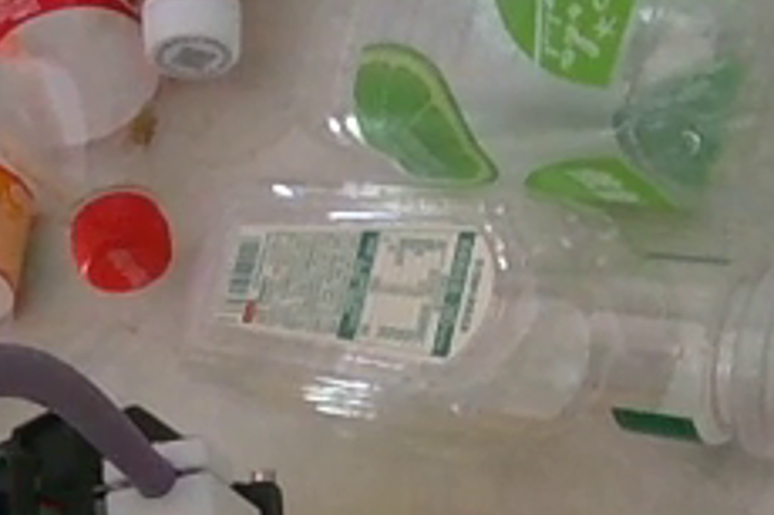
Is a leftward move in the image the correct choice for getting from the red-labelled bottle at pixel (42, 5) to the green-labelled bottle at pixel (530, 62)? no
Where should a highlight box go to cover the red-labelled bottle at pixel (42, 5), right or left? left
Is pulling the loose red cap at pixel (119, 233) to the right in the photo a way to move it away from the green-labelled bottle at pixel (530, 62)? no
